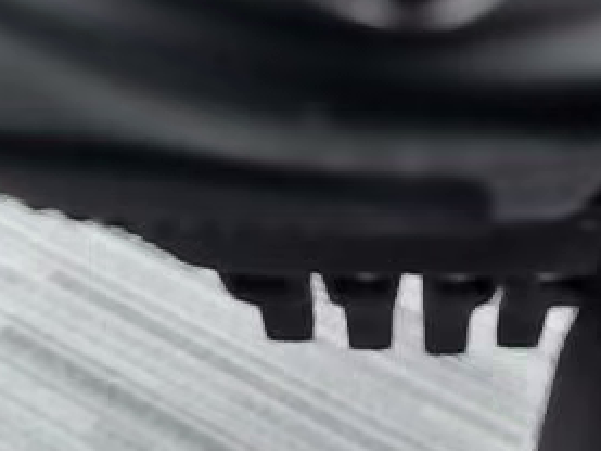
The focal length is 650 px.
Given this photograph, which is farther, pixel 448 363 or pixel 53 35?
pixel 448 363

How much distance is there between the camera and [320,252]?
2.74 inches

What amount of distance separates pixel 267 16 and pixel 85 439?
2.009 ft

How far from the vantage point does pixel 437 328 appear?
117mm

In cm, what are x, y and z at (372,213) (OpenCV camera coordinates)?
(0.6, -0.1, 5.7)

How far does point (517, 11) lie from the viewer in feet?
0.150

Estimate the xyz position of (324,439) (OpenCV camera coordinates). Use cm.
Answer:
(1.8, 18.9, 55.9)

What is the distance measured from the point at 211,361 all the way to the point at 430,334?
519 millimetres

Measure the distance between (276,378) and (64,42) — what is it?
57.2 centimetres

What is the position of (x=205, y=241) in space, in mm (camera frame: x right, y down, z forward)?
(-9, 2, 70)

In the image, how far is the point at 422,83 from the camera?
4.8 centimetres

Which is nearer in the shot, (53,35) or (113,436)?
(53,35)

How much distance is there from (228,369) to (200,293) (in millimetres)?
89

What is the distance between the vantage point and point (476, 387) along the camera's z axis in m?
0.565

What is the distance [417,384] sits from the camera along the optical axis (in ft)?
1.888

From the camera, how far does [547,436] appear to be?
72mm

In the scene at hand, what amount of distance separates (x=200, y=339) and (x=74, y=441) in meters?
0.141

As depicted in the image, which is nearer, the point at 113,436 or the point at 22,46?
the point at 22,46

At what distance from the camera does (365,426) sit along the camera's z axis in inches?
22.06

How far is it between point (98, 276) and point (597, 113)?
2.248 ft

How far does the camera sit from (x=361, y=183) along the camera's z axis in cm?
5.4
